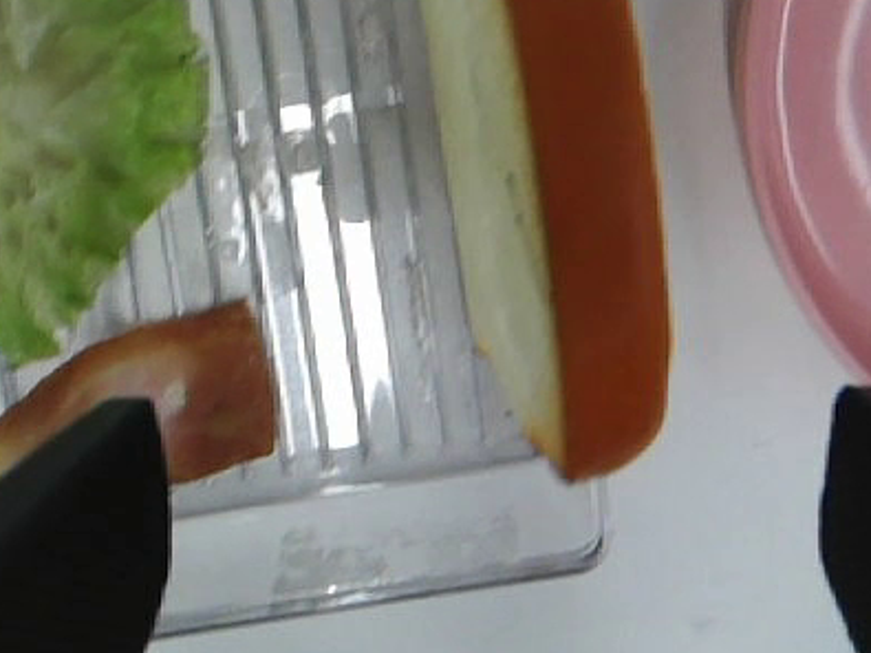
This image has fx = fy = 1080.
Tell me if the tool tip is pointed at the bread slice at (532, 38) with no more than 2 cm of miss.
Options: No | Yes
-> No
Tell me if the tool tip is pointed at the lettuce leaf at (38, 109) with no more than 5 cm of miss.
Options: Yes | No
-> No
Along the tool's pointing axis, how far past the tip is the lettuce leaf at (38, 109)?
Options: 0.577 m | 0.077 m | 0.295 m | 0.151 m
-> 0.151 m
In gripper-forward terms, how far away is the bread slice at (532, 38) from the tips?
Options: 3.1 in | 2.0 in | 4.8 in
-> 2.0 in
